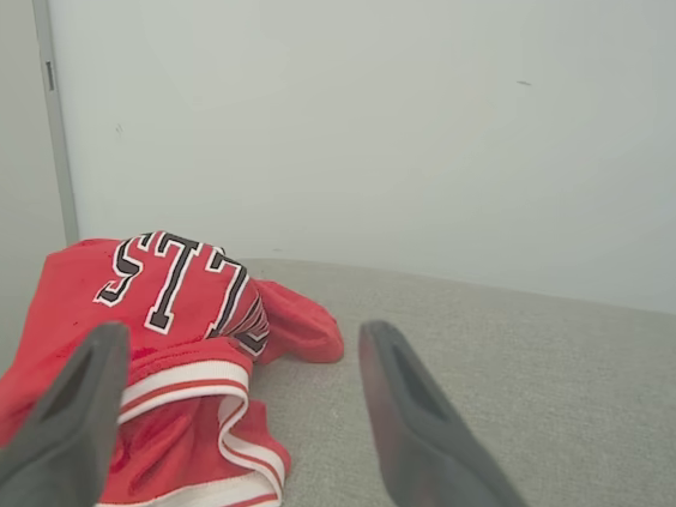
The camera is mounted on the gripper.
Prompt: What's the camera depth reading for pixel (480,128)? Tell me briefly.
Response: Maybe 67.7 cm.

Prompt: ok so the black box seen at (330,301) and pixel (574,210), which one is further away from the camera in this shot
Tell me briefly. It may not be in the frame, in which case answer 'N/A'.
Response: N/A

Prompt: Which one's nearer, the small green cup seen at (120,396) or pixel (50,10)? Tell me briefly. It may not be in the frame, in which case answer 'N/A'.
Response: N/A

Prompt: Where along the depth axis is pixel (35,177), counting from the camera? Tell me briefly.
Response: About 78.6 cm.

